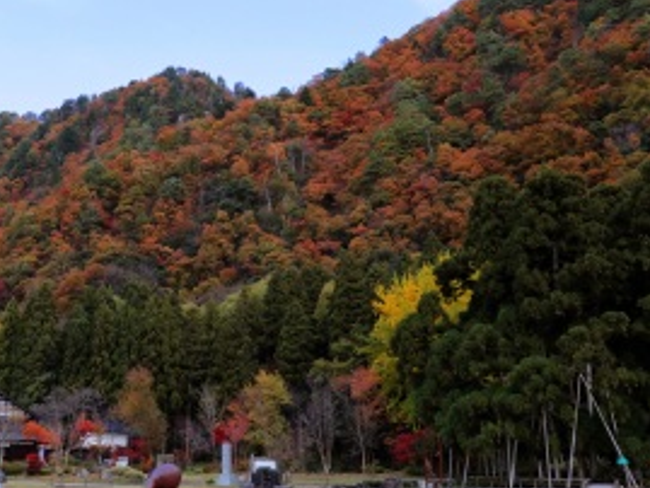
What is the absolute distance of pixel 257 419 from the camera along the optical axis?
48867mm

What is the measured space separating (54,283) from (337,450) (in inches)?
1463

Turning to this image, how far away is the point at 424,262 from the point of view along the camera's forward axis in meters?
52.5

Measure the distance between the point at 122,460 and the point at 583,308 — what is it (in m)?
31.5

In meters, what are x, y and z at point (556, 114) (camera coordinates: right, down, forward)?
(17.46, -10.05, 69.62)

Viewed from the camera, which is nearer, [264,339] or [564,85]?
[264,339]

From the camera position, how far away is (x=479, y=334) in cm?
3416

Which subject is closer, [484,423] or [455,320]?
[484,423]

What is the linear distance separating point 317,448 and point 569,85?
39.3m

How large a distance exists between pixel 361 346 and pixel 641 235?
61.9 feet

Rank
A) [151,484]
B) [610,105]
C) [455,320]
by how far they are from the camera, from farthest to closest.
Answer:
1. [610,105]
2. [455,320]
3. [151,484]

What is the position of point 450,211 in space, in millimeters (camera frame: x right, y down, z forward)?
(8992, -2492, 66256)

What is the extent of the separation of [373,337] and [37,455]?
23.2m

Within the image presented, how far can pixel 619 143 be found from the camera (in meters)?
64.5

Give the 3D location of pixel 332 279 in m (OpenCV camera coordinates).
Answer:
(0.28, 2.29, 58.61)

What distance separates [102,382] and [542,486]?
31162 millimetres

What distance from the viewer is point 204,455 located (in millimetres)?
55003

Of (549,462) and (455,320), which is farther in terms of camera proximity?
(455,320)

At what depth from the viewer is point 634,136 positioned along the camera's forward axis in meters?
63.6

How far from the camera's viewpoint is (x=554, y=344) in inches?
1327

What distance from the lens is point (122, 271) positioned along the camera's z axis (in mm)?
77951

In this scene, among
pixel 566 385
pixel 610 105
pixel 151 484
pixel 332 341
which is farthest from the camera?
pixel 610 105

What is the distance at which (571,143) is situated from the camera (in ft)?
219
